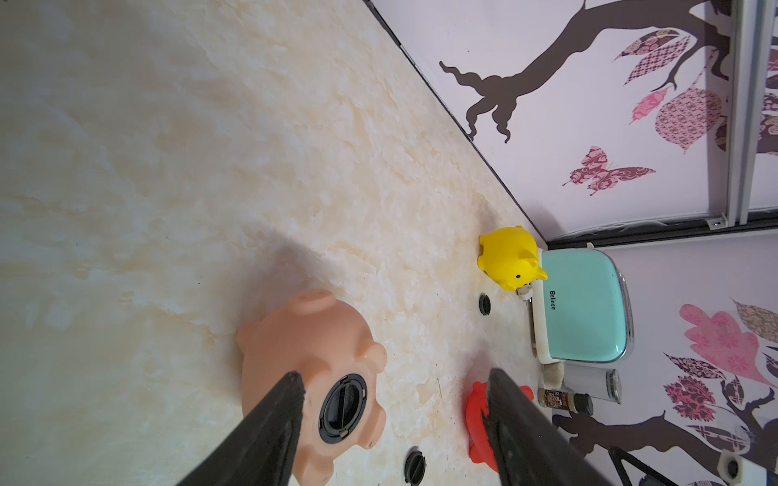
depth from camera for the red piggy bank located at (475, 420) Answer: 16.7 inches
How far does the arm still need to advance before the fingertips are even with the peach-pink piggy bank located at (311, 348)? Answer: 2.7 inches
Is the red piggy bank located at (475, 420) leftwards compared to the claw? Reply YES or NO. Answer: NO
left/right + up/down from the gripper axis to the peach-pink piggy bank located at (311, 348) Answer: 2.1 inches left and 2.4 inches down
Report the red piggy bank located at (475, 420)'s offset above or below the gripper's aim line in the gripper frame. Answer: 13.7 inches down
